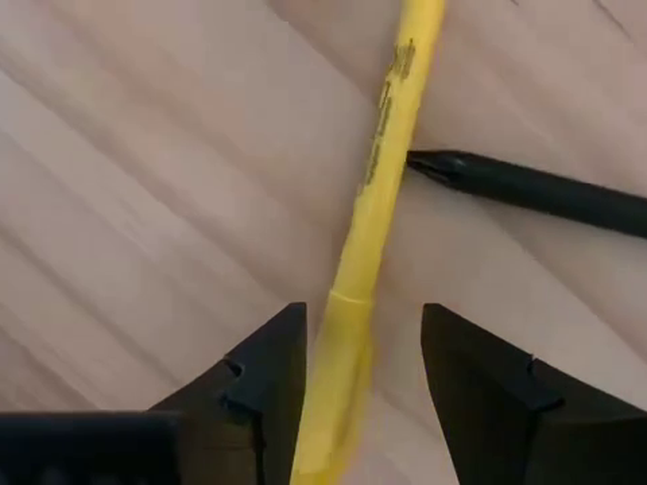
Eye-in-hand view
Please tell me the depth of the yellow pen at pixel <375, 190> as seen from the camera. 109 millimeters
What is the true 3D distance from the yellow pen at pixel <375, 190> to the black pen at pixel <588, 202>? 54 millimeters
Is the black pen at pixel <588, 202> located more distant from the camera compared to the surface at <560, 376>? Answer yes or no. yes
